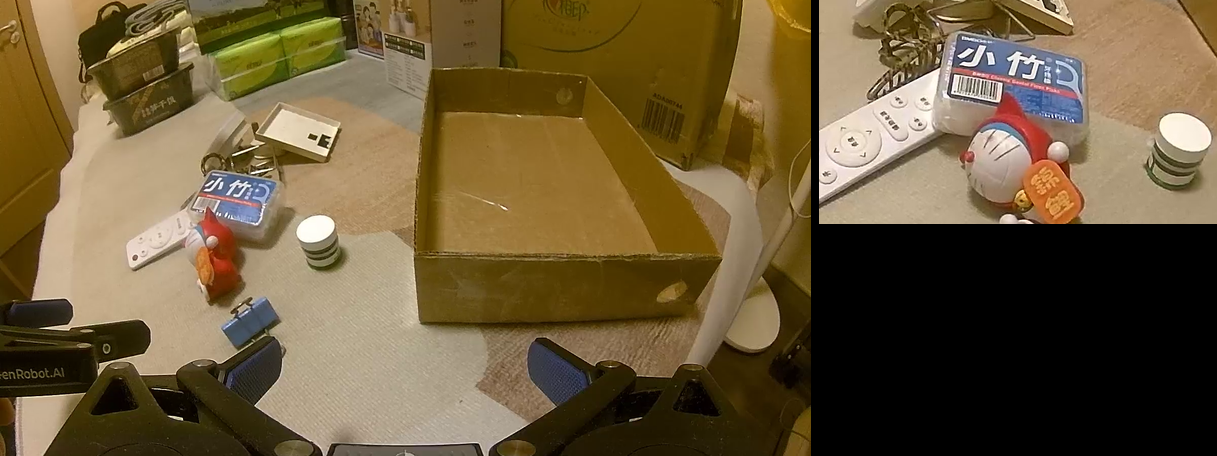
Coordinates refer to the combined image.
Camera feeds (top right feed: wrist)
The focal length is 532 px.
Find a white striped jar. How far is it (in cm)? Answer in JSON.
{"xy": [1178, 150], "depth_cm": 27.2}
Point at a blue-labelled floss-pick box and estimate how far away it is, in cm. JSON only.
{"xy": [1013, 88], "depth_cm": 28.3}
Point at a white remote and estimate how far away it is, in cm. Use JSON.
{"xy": [853, 145], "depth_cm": 27.9}
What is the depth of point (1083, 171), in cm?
29.6
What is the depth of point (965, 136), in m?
0.31
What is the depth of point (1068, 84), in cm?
29.4
